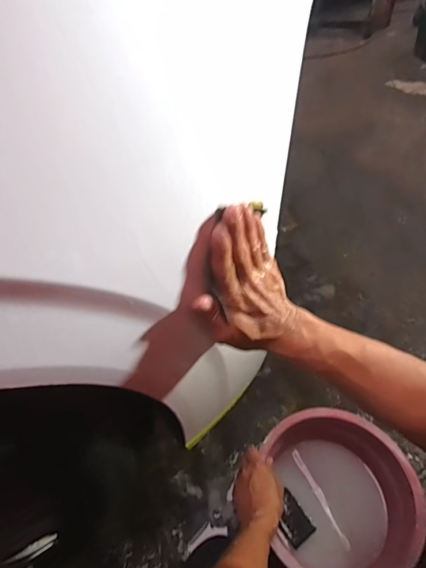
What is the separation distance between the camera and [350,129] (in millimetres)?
1824

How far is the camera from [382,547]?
25.19 inches

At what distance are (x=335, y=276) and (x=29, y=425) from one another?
94.2cm

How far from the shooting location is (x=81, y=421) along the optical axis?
30.42 inches

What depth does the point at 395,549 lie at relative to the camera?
605 millimetres

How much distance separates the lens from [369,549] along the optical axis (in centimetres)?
64.3

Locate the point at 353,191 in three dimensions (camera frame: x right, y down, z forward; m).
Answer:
(0.557, -0.367, 1.502)

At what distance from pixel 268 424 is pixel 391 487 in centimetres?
30.0

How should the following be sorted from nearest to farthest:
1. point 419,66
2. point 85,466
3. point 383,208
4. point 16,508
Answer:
1. point 16,508
2. point 85,466
3. point 383,208
4. point 419,66

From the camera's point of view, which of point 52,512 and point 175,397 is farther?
point 52,512

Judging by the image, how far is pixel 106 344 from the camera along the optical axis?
1.038 ft

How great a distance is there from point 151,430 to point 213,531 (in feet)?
0.786

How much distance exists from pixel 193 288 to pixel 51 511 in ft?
1.966

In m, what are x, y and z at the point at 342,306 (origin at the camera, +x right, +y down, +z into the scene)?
(0.391, 0.069, 1.140)

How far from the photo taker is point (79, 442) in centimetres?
76.2

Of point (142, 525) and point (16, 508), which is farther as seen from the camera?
point (142, 525)

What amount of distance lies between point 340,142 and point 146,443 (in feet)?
5.067

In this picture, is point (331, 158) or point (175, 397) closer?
point (175, 397)

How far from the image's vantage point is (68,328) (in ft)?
0.927

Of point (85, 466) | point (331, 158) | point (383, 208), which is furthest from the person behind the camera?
point (331, 158)

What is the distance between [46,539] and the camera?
0.567 meters

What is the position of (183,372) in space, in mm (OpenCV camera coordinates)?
(-34, 104, 444)

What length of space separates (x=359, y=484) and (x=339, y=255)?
2.579 feet
